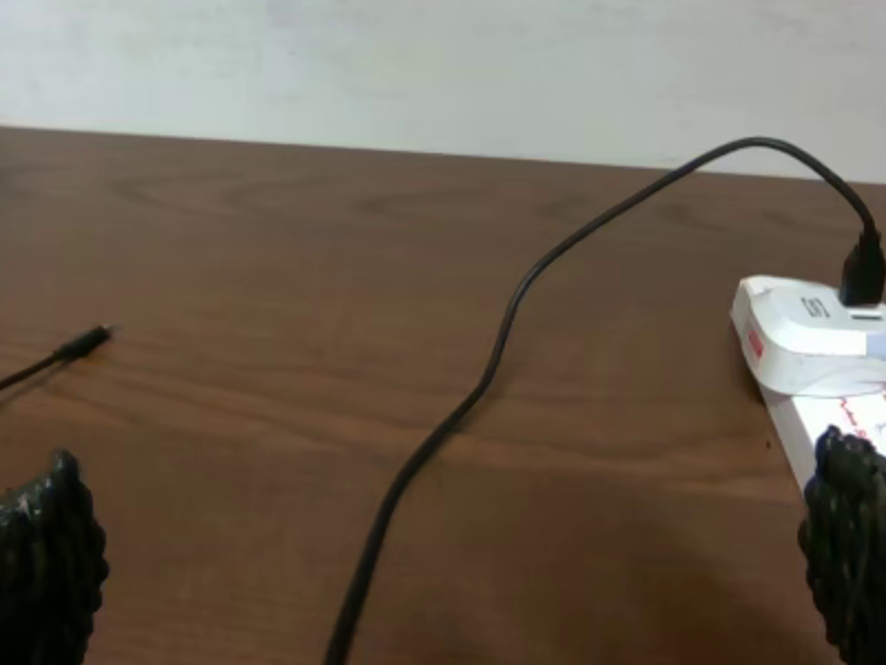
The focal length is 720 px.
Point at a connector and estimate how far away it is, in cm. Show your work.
Location: (864, 269)
Opposite edges: (862, 233), (862, 304)
Apparent span = 304 - 233 = 71 px
Real span: about 3.3 cm
Depth = focal length * real span / apparent span = 720 * 3.3 / 71 = 33.5 cm
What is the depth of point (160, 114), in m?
0.64
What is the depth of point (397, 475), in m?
0.32
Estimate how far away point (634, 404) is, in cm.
35.7
